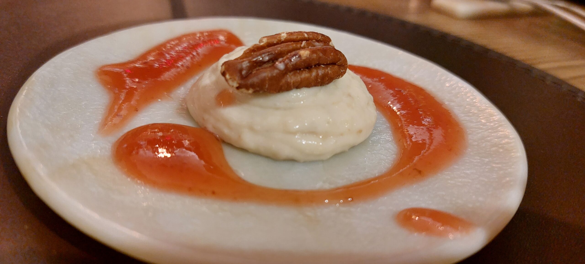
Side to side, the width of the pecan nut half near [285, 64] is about 1.4 centimeters.
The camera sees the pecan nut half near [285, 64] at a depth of 10.1 centimeters.
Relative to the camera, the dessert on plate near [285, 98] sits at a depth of 10.3 centimeters.
